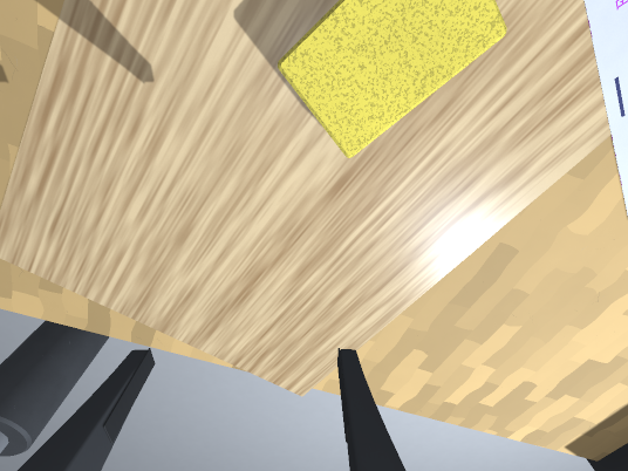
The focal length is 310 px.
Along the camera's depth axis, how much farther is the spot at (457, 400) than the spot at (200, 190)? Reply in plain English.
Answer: Around 133mm, I think.
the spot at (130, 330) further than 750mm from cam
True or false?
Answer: False
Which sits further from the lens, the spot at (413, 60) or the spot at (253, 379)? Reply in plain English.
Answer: The spot at (253, 379) is more distant.
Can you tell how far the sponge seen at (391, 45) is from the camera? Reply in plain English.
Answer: 165mm, roughly.
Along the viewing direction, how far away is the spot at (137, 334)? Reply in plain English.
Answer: Roughly 304mm.
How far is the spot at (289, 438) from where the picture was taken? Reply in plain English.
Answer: 1946mm or so.
